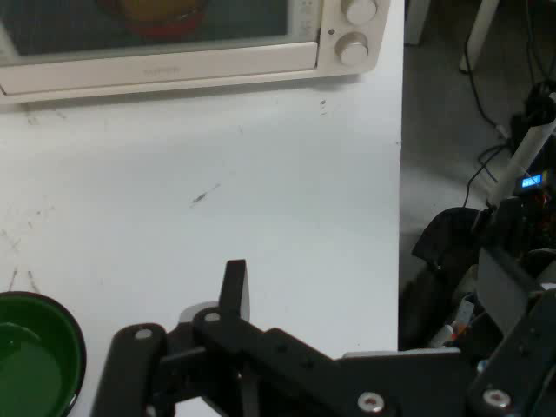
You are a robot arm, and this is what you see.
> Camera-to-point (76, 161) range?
approx. 66.9 centimetres
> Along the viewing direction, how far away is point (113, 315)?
approx. 56.3 centimetres
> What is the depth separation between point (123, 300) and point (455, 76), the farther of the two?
approx. 106.2 centimetres
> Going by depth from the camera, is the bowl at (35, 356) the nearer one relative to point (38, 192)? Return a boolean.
true
